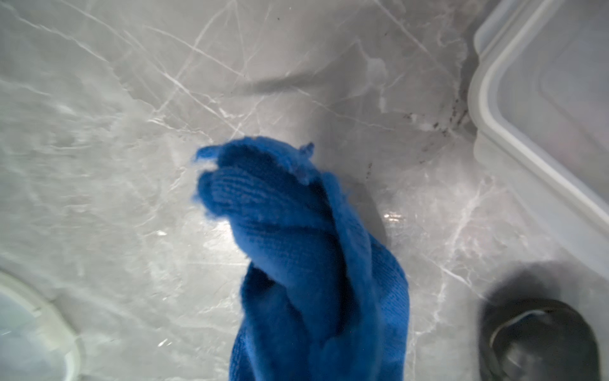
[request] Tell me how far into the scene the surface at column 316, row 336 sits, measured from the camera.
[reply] around 2.8 inches
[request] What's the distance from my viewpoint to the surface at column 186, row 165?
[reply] around 5.5 inches
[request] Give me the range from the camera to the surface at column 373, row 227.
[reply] around 5.5 inches
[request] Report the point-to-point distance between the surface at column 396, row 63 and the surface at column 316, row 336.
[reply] around 4.7 inches
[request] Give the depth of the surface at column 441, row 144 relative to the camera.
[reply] around 4.8 inches
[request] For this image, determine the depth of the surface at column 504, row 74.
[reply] around 4.2 inches
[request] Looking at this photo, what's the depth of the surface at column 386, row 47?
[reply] around 4.3 inches
